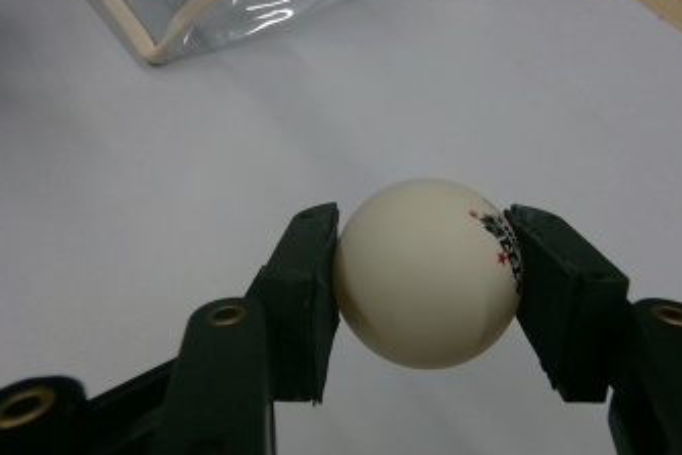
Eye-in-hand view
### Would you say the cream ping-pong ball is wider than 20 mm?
yep

